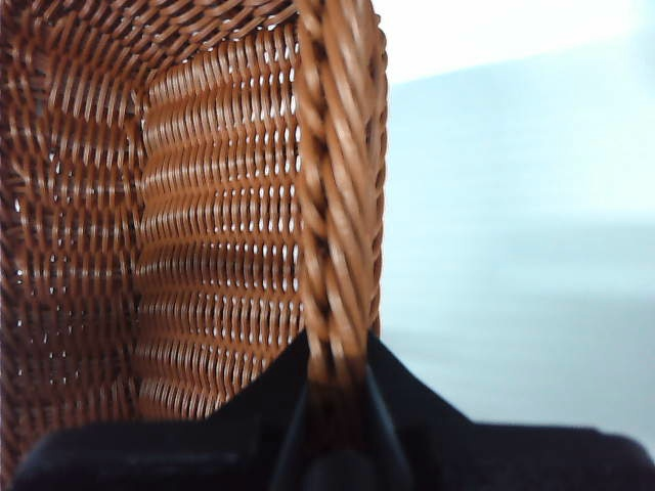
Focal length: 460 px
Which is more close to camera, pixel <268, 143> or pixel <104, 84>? Pixel <268, 143> is the nearer one.
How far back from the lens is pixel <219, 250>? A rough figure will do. That's 21 cm.
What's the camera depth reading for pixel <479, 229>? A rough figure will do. Roughly 31 cm.
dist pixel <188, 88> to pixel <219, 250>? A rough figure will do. roughly 8 cm
